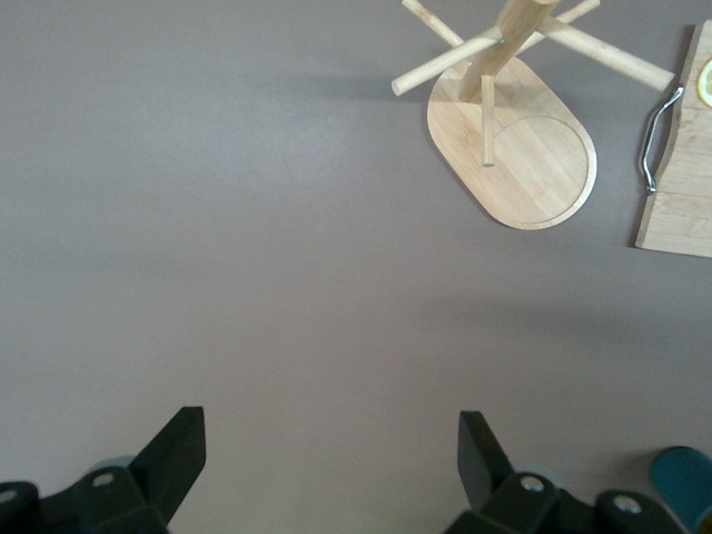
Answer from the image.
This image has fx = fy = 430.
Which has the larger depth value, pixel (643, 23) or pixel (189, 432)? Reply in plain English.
Between pixel (643, 23) and pixel (189, 432), the more distant from the lens is pixel (643, 23).
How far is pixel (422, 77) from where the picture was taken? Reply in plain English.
Pixel (422, 77) appears at a camera distance of 261 millimeters.
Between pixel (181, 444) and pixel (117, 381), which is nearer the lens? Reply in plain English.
The nearer to the camera, of pixel (117, 381) and pixel (181, 444), is pixel (181, 444).
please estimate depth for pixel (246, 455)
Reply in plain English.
The z-distance from the camera to pixel (246, 455) is 621 millimeters.
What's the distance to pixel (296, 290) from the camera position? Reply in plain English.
In camera coordinates, pixel (296, 290) has a depth of 560 millimeters.
